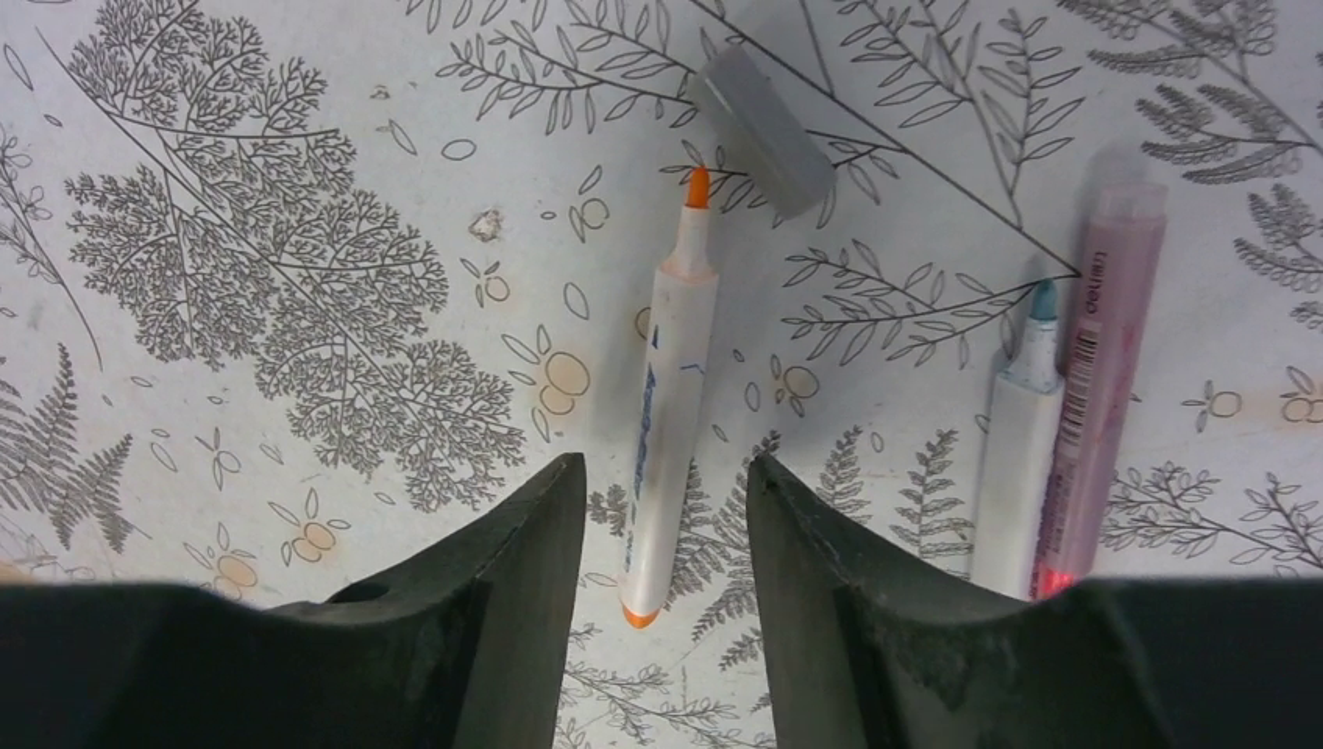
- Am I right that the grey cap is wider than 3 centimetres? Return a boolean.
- False
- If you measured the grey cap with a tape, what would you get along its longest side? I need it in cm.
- 3.2 centimetres.
